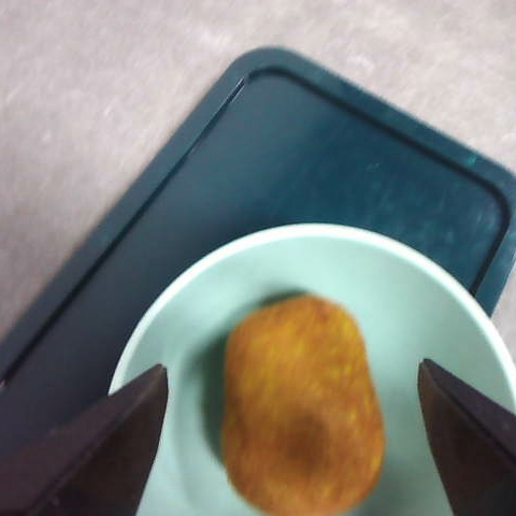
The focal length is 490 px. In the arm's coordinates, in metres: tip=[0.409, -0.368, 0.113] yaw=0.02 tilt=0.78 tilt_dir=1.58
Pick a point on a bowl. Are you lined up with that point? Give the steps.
Bowl: pixel (414, 314)
Where the gripper would land, going straight down: (297, 395)
Offset right in the image ≈ 0.042 m
Offset up in the image ≈ 0.030 m
Image right, in the arm's axes = (cos(yaw), sin(yaw)) = (cos(0.02), sin(0.02)) = (1.000, 0.020)
Image up, in the arm's axes = (-sin(yaw), cos(yaw)) = (-0.020, 1.000)
Move = offset right × image right + offset up × image up = 0.042 × (1.000, 0.020) + 0.030 × (-0.020, 1.000) = (0.041, 0.031) m
Target = tip + move = (0.409, -0.368) + (0.041, 0.031) = (0.450, -0.337) m
Distance to move = √(0.041² + 0.031²) = 0.051 m
Lined up (within 0.02 m)? 0.051 ≥ 0.02, so no
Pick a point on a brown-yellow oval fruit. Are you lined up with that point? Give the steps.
Brown-yellow oval fruit: pixel (302, 419)
Where the gripper would land, going straight down: (297, 395)
Offset right in the image ≈ 0.001 m
Offset up in the image ≈ -0.007 m
Image right, in the arm's axes = (cos(yaw), sin(yaw)) = (cos(0.02), sin(0.02)) = (1.000, 0.020)
Image up, in the arm's axes = (-sin(yaw), cos(yaw)) = (-0.020, 1.000)
Move = offset right × image right + offset up × image up = 0.001 × (1.000, 0.020) + (-0.007) × (-0.020, 1.000) = (0.001, -0.007) m
Target = tip + move = (0.409, -0.368) + (0.001, -0.007) = (0.410, -0.375) m
Distance to move = √(0.001² + (-0.007)²) = 0.007 m
Lined up (within 0.02 m)? 0.007 < 0.02, so yes
